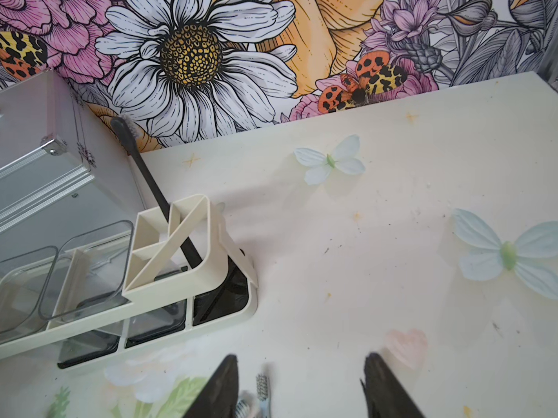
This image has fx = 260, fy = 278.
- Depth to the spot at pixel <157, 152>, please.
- Approximately 53.2 centimetres.
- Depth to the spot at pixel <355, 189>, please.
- Approximately 35.7 centimetres.
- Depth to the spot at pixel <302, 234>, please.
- Approximately 33.7 centimetres.
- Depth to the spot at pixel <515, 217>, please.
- Approximately 27.6 centimetres.
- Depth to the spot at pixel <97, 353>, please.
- Approximately 29.9 centimetres.
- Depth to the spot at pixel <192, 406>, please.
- Approximately 7.2 centimetres.
